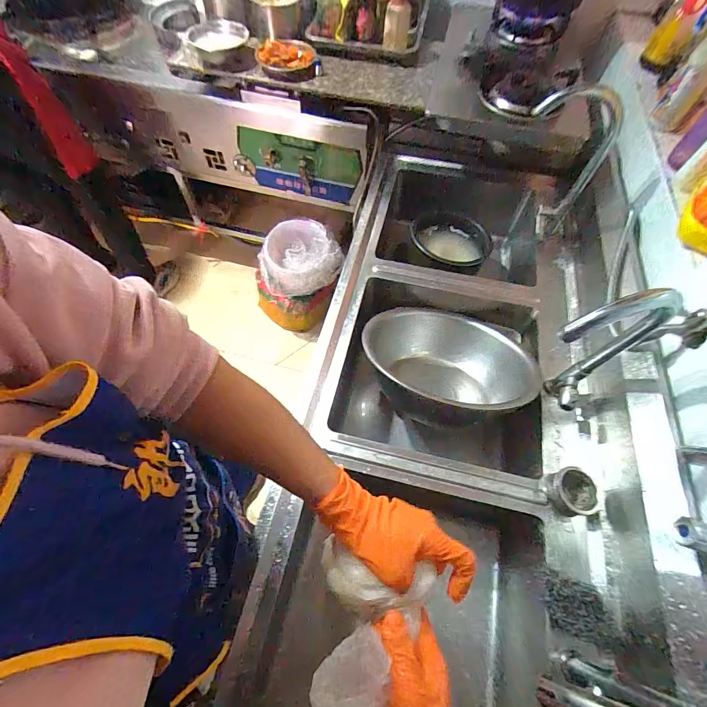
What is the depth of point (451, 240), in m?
0.997
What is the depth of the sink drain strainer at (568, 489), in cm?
60.5
